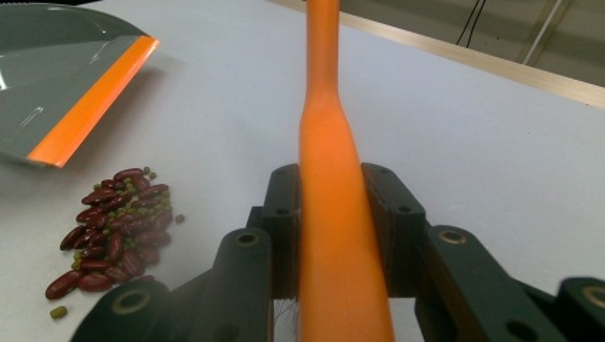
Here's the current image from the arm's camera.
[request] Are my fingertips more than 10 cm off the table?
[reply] no
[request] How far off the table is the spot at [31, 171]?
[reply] It's 0.0 cm up.
